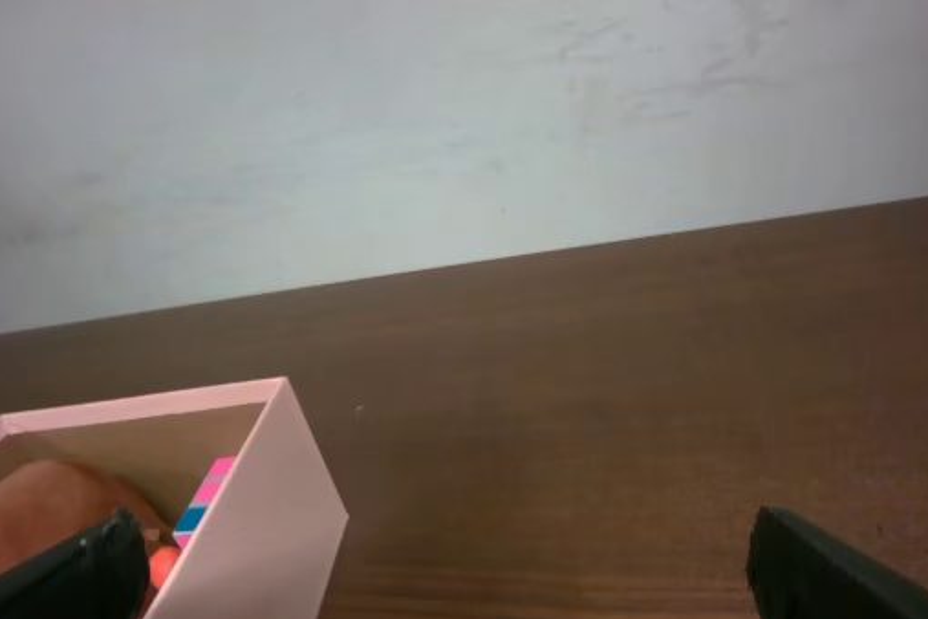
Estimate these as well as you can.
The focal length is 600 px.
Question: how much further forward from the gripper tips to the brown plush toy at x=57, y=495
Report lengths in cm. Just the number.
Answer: 16.0

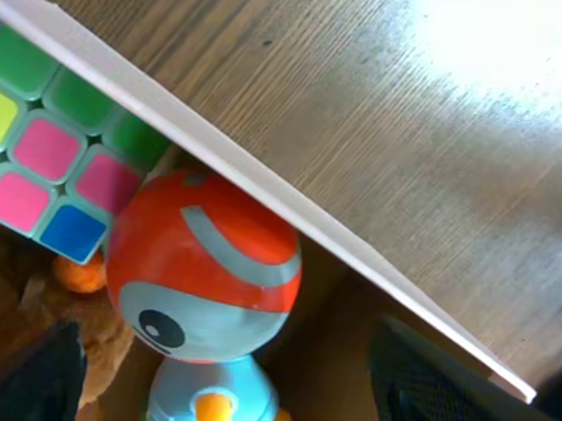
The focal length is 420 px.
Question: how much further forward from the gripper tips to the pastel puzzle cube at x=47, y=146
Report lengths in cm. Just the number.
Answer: 4.1

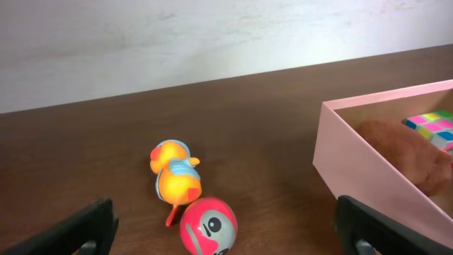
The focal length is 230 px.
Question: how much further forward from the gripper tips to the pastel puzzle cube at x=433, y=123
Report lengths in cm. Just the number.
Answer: 19.0

